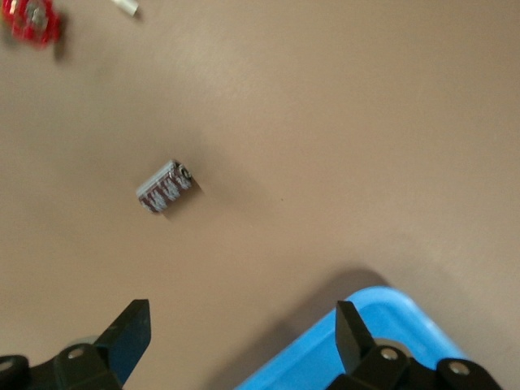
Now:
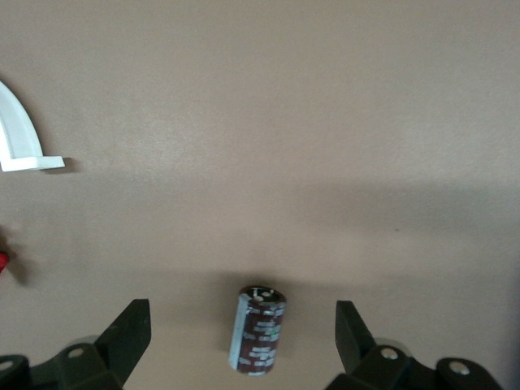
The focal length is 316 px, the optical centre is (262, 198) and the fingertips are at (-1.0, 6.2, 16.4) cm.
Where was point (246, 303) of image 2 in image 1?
[171, 167]
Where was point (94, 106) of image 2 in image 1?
out of view
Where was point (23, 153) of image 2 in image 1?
out of view
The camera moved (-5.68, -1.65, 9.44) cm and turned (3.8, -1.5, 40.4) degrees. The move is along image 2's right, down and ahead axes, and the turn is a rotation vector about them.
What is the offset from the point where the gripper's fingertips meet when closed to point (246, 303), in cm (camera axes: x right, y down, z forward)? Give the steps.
Match in image 1: (171, 167)
Lens distortion: small
With the camera's turn undone = (171, 167) rotated by (-3.8, 1.5, -40.4) degrees = (188, 250)
Shift in x = 188 - 246 = -58 px
Pixels from centre = 188 - 262 = -74 px
Depth = (focal length * move right - pixels from centre * move ahead) / shift = (316 * (-5.68) - (-74) * 9.44) / (-58) = (-1794.88 - (-698.56)) / (-58) = -1096.32 / (-58) = 18.9 cm
Right of the camera = (x - centre x) * depth / focal length = (246 - 262) * 18.9 / 316 = -1.0 cm
Down from the camera = (y - centre y) * depth / focal length = (303 - 198) * 18.9 / 316 = 6.3 cm
Offset = (right, down, depth) - fingertips = (-1.0, 6.3, 18.9) - (-1.0, 6.2, 16.4) = (0.0, 0.1, 2.5) cm
Between the fingers? no
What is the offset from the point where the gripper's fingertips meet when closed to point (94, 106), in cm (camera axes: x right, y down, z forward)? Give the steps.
Match in image 1: out of view, so can't triangulate
Estimated depth ~ 21.2 cm
Right of the camera = (x - centre x) * depth / focal length = (94 - 262) * 21.2 / 316 = -11.3 cm
Down from the camera = (y - centre y) * depth / focal length = (106 - 198) * 21.2 / 316 = -6.2 cm
Offset = (right, down, depth) - fingertips = (-11.3, -6.2, 21.2) - (-1.0, 6.2, 16.4) = (-10.3, -12.4, 4.8) cm
Between the fingers? no
